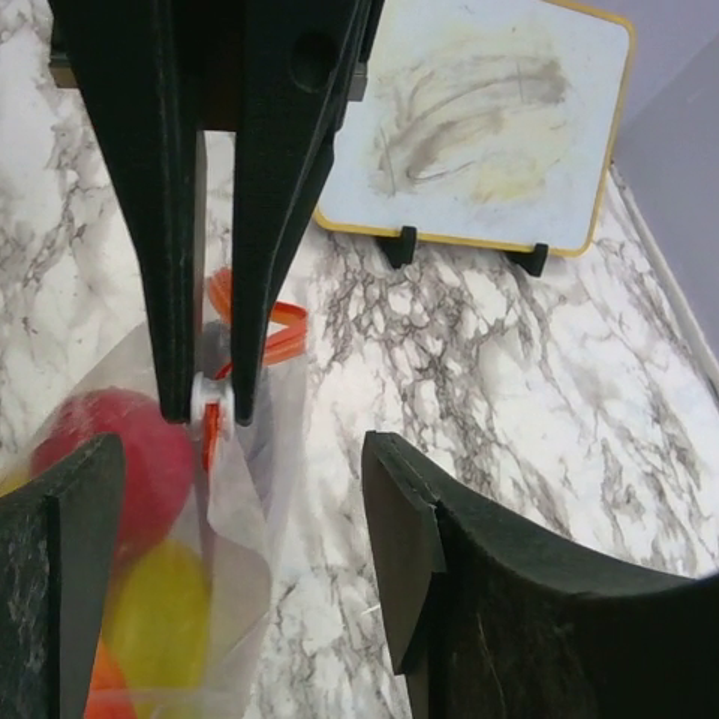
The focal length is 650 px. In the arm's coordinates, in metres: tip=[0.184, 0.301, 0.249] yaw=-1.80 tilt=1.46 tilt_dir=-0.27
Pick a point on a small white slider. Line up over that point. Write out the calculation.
Small white slider: pixel (213, 396)
Where the gripper would land: (244, 443)
Error right in the picture ≈ -0.010 m
Error up in the picture ≈ 0.007 m
Picture right, in the arm's axes = (cos(yaw), sin(yaw)) = (cos(-1.80), sin(-1.80)) = (-0.227, -0.974)
Picture up, in the arm's axes = (-sin(yaw), cos(yaw)) = (0.974, -0.227)
Move = error right * picture right + error up * picture up = -0.010 * (-0.227, -0.974) + 0.007 * (0.974, -0.227) = (0.009, 0.008) m
New position = tip + move = (0.184, 0.301) + (0.009, 0.008) = (0.193, 0.309) m
Distance to move = sqrt(0.009^2 + 0.008^2) = 0.012 m
Already lined up (within 0.02 m)? 0.012 < 0.02, so yes
